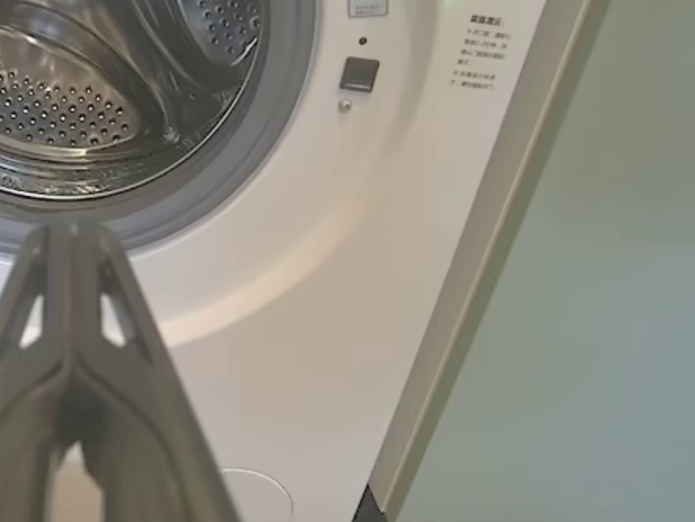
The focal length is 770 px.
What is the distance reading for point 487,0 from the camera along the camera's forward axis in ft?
1.639

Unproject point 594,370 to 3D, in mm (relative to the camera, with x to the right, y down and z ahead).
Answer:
(183, 82, 704)

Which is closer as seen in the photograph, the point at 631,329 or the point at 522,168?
the point at 522,168

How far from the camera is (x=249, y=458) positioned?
66.7cm

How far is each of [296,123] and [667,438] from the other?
0.440 meters

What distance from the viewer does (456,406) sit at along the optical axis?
2.267 ft

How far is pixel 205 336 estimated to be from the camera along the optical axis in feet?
1.936

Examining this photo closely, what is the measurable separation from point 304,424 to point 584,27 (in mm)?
354

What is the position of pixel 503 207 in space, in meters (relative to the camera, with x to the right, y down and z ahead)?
(0.104, -0.039, 0.601)

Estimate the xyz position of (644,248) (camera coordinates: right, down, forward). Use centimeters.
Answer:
(20.4, -1.2, 64.7)

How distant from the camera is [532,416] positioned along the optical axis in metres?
0.717

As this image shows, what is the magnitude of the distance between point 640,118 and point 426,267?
16.9 cm

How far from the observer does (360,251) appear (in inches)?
22.76

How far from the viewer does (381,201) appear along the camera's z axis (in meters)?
0.559

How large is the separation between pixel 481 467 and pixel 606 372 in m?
0.128

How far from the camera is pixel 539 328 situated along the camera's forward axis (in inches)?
26.20

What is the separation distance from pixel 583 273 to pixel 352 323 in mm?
170

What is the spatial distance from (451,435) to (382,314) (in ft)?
0.486

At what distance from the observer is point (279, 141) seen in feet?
1.773
